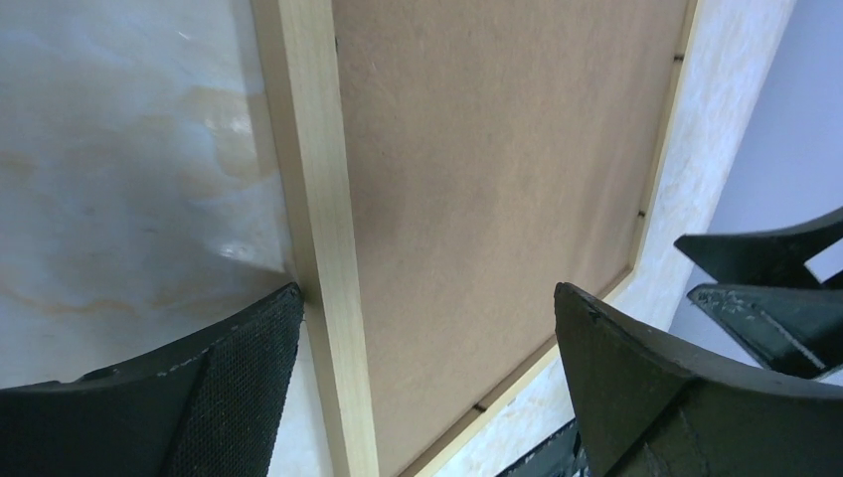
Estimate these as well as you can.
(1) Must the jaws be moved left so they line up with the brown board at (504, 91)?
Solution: No.
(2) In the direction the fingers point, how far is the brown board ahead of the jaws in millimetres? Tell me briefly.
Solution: Roughly 99 mm.
